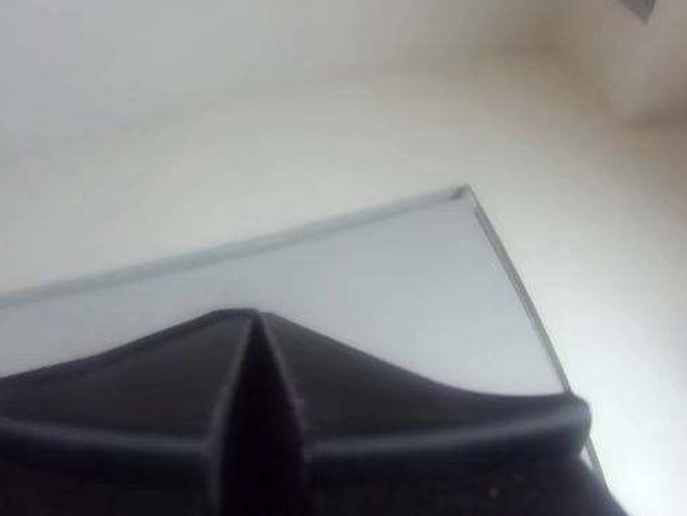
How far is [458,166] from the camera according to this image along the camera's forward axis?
105.1 cm

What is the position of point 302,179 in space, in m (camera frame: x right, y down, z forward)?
(-0.086, -0.166, 0.989)

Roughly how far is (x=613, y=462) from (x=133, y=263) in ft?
3.376

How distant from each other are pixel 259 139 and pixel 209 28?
27.3 cm

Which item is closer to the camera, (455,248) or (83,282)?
(83,282)

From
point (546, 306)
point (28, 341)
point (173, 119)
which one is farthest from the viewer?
point (173, 119)

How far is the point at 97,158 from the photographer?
962 millimetres

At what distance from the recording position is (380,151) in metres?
1.048

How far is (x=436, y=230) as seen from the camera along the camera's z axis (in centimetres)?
98.3

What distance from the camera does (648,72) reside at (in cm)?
101.0

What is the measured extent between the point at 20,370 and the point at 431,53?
1213mm

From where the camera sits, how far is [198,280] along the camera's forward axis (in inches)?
34.44

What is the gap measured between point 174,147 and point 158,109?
108 mm

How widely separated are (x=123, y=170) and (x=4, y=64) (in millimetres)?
362

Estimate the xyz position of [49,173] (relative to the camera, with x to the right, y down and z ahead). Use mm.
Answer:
(-670, -183, 926)

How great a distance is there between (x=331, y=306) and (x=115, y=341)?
1.330ft

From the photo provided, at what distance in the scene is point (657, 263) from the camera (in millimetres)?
984

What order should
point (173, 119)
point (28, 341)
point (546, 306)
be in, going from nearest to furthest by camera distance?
1. point (28, 341)
2. point (546, 306)
3. point (173, 119)

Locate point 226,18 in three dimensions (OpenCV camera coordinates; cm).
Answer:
(-23.0, -49.0, 86.4)

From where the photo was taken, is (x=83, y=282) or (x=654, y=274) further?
(x=654, y=274)

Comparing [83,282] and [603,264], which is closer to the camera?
[83,282]

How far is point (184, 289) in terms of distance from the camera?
2.827 ft

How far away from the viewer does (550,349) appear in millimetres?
874
